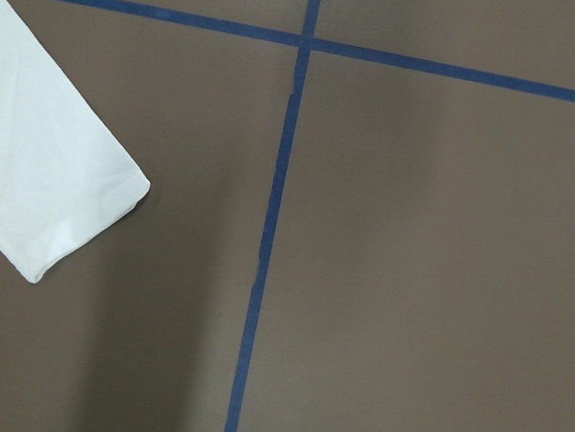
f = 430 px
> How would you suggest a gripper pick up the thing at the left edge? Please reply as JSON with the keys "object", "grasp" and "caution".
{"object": "white item that looks like fabric", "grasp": "pinch it gently near one of the visible corners and lift slowly", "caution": "part of it is out of view, so check what it is attached to before pulling"}
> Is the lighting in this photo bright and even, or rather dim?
The lighting is rather dim, with soft shadows falling across the surface.
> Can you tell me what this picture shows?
It shows a plain grey-brown surface crossed by two dark blue lines, with the end of a white, cloth-like item reaching in from the left.
> How far is the point seen at [52, 194] from where the picture was taken?
350 mm
